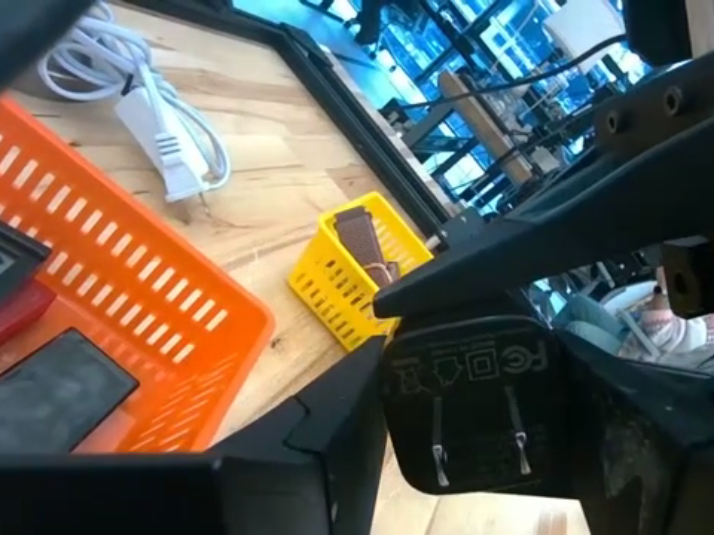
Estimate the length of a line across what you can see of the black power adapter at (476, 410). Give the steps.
Real size ~ 3.5 cm
Edges: (474, 303), (479, 490)
Apparent size = sqrt((479 - 474)**2 + (490 - 303)**2) = 187 px
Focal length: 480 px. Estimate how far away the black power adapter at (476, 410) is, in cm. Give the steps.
Depth = focal length * real size / apparent size = 480 * 3.5 / 187 = 9.0 cm
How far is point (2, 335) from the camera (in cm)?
17.0
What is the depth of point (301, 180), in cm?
44.0
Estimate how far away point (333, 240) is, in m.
0.30
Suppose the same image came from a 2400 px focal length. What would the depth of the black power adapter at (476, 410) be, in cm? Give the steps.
Depth = focal length * real size / apparent size = 2400 * 3.5 / 187 = 44.9 cm
